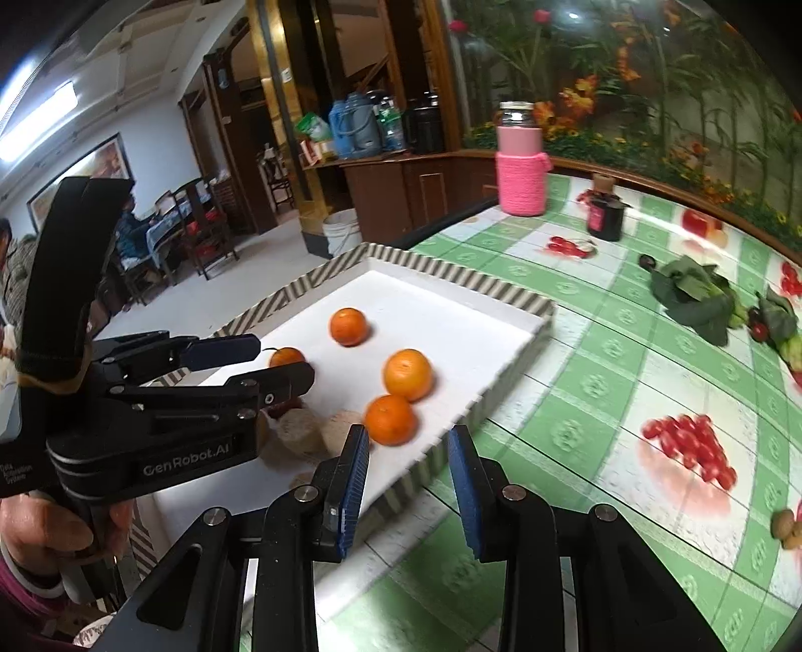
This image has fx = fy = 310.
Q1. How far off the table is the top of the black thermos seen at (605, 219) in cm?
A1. about 5.7cm

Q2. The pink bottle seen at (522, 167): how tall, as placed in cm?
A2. about 17.1cm

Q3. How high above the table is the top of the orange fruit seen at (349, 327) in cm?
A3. about 2.5cm

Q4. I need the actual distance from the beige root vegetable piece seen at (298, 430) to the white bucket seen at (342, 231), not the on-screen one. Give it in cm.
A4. about 179.2cm

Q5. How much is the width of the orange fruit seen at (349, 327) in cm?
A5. about 3.1cm

